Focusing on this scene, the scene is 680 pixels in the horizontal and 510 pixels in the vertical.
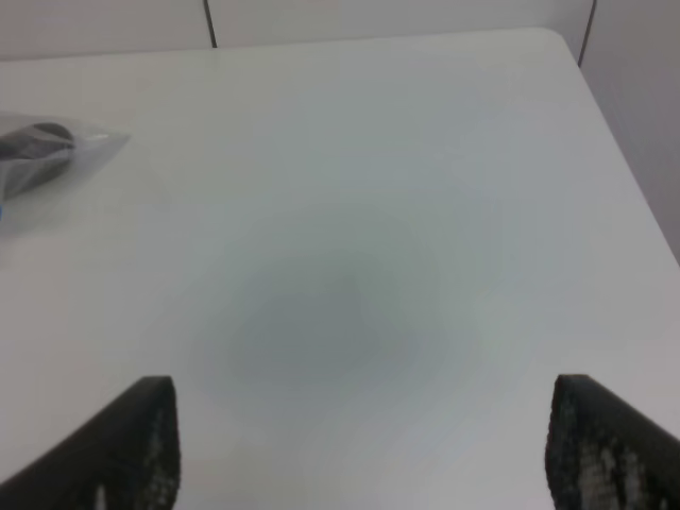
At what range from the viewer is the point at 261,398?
41.4cm

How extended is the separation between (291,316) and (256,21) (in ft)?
1.191

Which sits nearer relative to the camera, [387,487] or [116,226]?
[387,487]

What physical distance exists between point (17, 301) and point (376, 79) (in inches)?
15.15

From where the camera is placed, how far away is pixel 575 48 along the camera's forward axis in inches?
29.08

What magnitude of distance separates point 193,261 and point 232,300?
49mm

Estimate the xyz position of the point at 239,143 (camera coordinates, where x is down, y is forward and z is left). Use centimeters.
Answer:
(-10.1, 58.5, 9.3)

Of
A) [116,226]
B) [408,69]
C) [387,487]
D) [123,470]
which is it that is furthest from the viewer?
[408,69]

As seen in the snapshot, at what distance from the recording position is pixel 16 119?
600mm

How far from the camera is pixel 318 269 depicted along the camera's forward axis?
486 mm

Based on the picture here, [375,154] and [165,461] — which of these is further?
[375,154]

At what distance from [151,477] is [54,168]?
20.24 inches

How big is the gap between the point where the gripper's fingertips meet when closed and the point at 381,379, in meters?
0.308

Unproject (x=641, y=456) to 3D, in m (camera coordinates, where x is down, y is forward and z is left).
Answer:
(0.027, 0.088, -0.040)

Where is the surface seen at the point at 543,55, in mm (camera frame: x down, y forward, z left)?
(-207, 676, -208)

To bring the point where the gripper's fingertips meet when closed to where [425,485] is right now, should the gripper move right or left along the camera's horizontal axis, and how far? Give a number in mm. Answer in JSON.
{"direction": "right", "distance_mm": 45}

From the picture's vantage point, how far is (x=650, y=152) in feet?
2.513

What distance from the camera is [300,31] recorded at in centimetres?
68.8

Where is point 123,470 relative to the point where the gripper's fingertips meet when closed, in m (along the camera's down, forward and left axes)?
(0.001, -0.025, 0.034)

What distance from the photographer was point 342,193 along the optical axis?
1.773 ft

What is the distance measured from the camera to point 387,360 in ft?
1.416

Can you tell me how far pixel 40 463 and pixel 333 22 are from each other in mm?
656

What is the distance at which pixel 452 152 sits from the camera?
22.61 inches

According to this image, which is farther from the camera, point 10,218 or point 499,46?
point 499,46

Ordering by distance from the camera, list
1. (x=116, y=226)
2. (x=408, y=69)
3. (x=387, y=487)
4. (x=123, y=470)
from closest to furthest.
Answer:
(x=123, y=470), (x=387, y=487), (x=116, y=226), (x=408, y=69)

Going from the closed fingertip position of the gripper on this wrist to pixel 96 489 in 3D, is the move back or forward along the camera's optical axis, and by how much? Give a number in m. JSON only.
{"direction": "back", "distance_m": 0.034}

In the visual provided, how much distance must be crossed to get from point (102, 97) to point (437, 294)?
1.275ft
